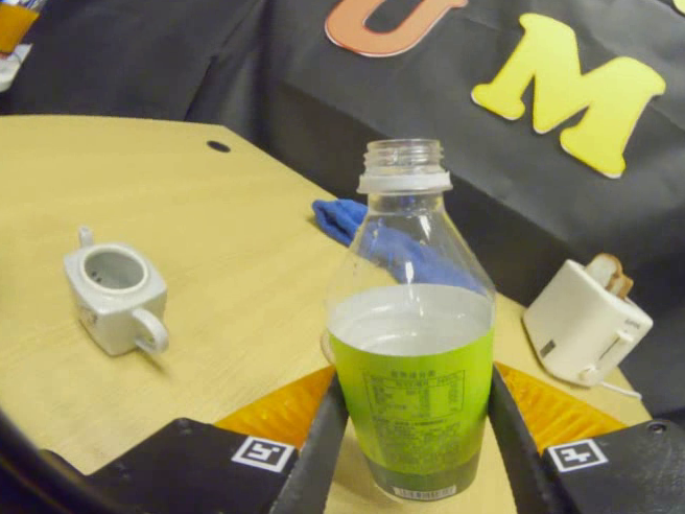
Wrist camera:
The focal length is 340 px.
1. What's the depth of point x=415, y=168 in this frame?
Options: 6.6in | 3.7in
3.7in
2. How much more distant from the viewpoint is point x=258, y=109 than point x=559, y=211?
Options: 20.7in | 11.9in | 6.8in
11.9in
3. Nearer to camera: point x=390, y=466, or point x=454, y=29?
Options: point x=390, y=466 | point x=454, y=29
point x=390, y=466
